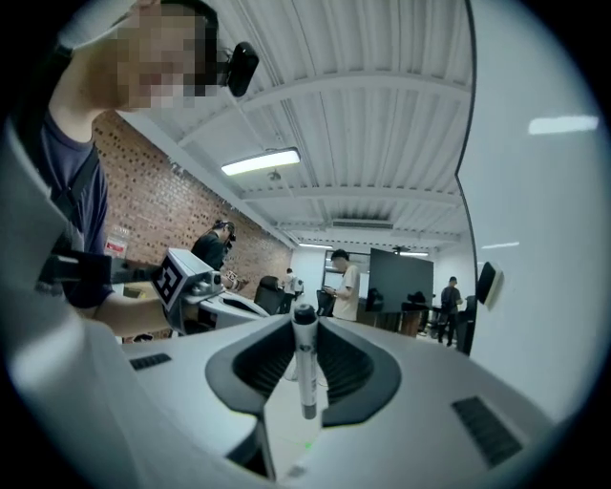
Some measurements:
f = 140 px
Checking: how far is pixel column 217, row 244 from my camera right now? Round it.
The distance from the camera to pixel column 217, row 244 is 4 ft.
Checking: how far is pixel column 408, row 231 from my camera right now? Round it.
The distance from the camera to pixel column 408, row 231 is 12 ft.
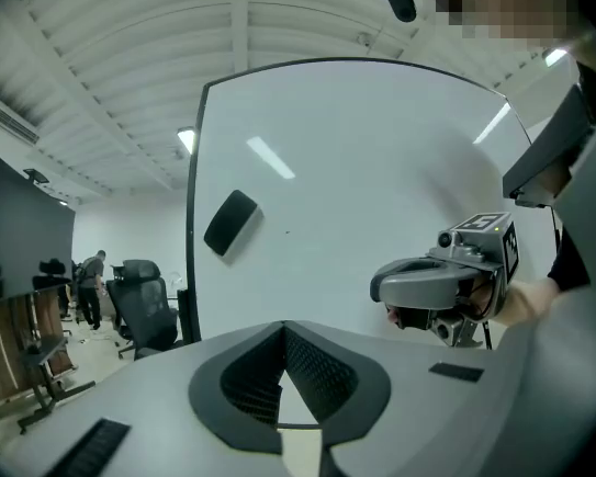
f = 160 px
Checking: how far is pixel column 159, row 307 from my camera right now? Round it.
The distance from the camera to pixel column 159, row 307 is 3 ft.
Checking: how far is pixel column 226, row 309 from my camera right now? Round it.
The distance from the camera to pixel column 226, row 309 is 1 ft.
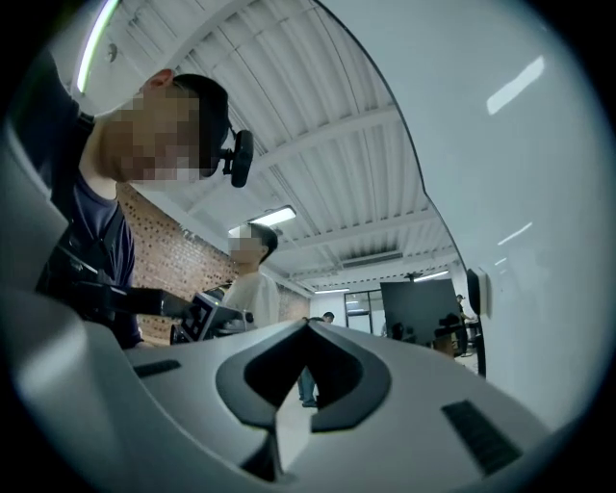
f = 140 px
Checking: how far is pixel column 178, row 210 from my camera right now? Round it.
The distance from the camera to pixel column 178, row 210 is 6 ft.
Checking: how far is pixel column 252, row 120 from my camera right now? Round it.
The distance from the camera to pixel column 252, row 120 is 4 ft.
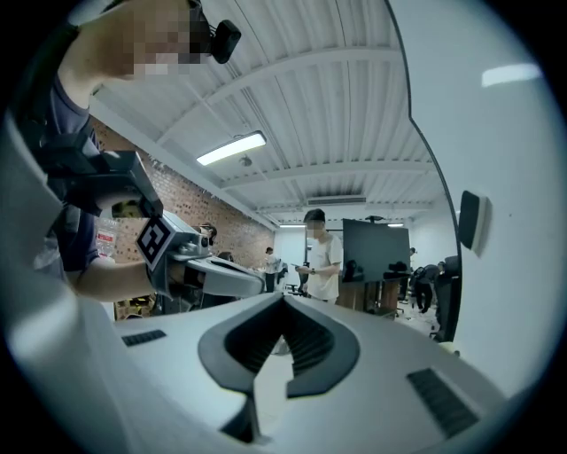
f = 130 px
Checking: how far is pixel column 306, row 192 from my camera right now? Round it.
The distance from the camera to pixel column 306, row 192 is 11 ft.
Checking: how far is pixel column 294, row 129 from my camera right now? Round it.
The distance from the camera to pixel column 294, row 129 is 6 ft.
